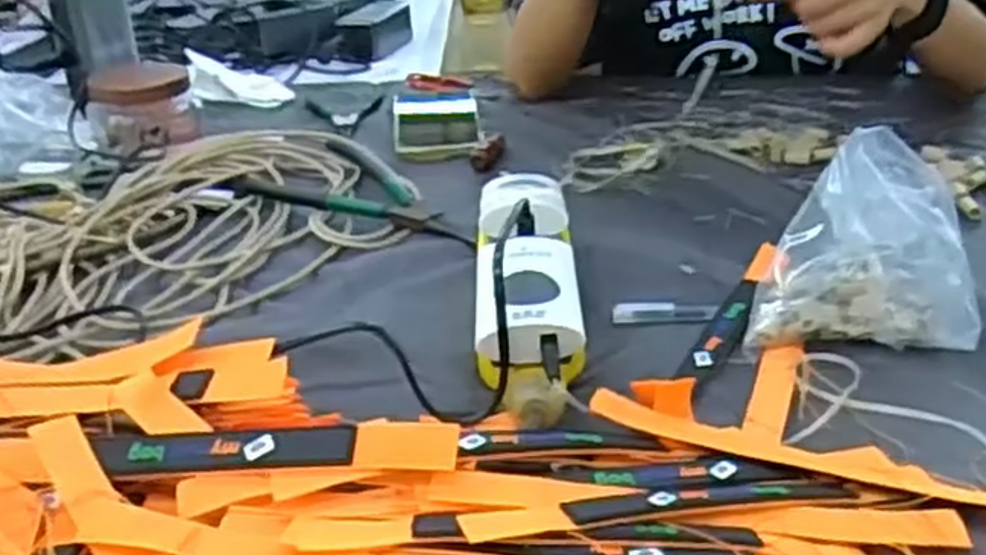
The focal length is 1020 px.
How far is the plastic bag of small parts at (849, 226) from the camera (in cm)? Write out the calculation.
Opposite edges: (747, 328), (982, 328)
Real size ~ 13.4 cm
Size in the image = 982 - 747 = 235 px
Depth = focal length * real size / size in the image = 1020 * 13.4 / 235 = 58.2 cm
